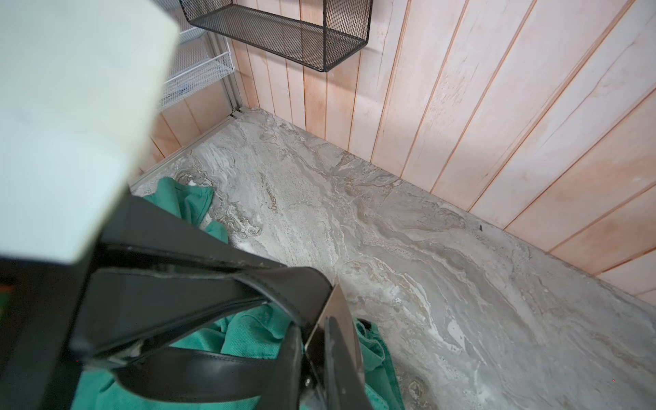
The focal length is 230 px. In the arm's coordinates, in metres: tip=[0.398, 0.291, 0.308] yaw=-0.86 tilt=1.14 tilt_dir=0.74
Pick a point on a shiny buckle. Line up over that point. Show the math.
Shiny buckle: pixel (333, 319)
Where the gripper would land: (328, 380)
Offset right in the image ≈ 0.006 m
Offset up in the image ≈ 0.003 m
Image right, in the arm's axes = (cos(yaw), sin(yaw)) = (cos(-0.86), sin(-0.86)) = (0.652, -0.758)
Image up, in the arm's axes = (-sin(yaw), cos(yaw)) = (0.758, 0.652)
Move = offset right × image right + offset up × image up = 0.006 × (0.652, -0.758) + 0.003 × (0.758, 0.652) = (0.006, -0.003) m
New position = tip + move = (0.398, 0.291) + (0.006, -0.003) = (0.404, 0.288) m
Distance to move = √(0.006² + (-0.003)²) = 0.007 m
Lined up before the move (within 0.02 m)? 0.007 < 0.02, so yes
